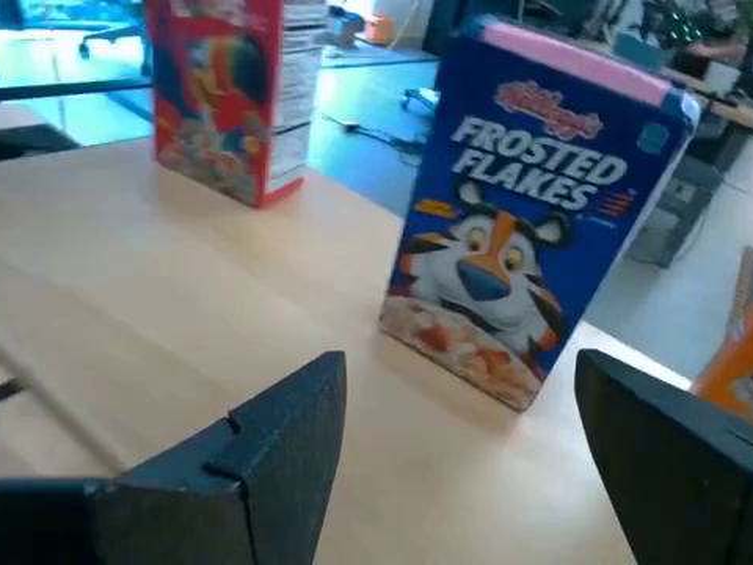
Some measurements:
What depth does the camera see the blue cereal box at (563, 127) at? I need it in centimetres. 14.7
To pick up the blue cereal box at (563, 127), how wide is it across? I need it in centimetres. 7.1
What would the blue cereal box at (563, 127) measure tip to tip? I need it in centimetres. 12.4
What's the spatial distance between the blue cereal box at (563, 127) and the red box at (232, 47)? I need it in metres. 0.163
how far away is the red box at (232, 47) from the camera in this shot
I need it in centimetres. 23.0
